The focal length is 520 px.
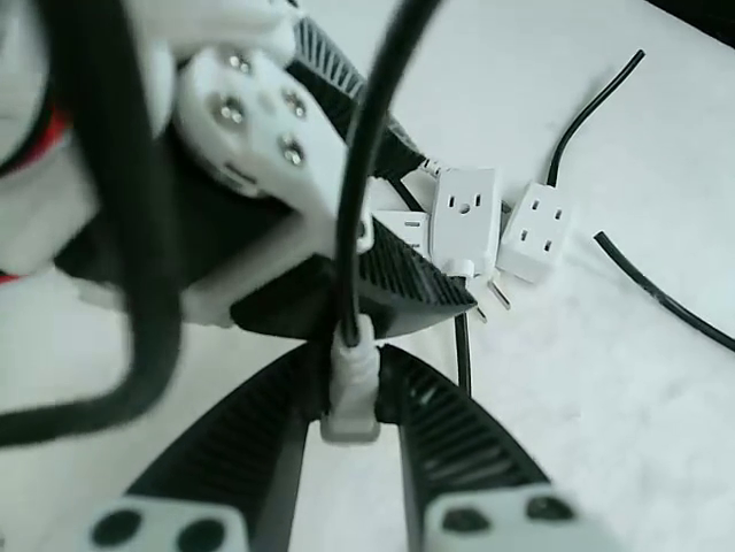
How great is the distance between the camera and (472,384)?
0.224 meters

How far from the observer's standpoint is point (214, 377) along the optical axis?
0.700 feet

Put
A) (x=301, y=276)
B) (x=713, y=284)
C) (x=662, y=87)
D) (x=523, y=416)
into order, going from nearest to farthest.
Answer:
(x=301, y=276), (x=523, y=416), (x=713, y=284), (x=662, y=87)

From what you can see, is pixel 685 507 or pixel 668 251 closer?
pixel 685 507

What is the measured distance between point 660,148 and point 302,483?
27.4cm

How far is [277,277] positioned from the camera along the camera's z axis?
10.4 cm

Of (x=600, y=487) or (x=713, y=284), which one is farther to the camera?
(x=713, y=284)

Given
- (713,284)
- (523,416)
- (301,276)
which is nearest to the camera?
(301,276)

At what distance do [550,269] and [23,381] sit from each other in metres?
0.225

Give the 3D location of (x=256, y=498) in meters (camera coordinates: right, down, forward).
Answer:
(-0.019, 0.034, 0.080)

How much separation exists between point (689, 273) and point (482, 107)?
0.480 feet

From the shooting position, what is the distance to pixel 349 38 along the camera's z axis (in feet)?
1.082

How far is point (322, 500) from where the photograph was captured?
0.642ft

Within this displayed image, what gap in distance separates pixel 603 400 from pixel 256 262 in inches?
7.29

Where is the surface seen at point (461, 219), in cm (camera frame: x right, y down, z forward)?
(3.8, -2.7, 24.2)

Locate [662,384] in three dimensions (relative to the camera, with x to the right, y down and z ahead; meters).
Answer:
(0.127, 0.049, 0.234)

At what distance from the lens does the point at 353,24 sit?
33.7cm

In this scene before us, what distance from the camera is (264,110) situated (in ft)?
0.273

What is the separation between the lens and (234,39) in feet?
0.268

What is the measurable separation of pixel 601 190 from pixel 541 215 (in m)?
0.064

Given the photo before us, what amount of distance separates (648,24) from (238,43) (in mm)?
388

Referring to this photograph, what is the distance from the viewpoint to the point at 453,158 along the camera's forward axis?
0.289m
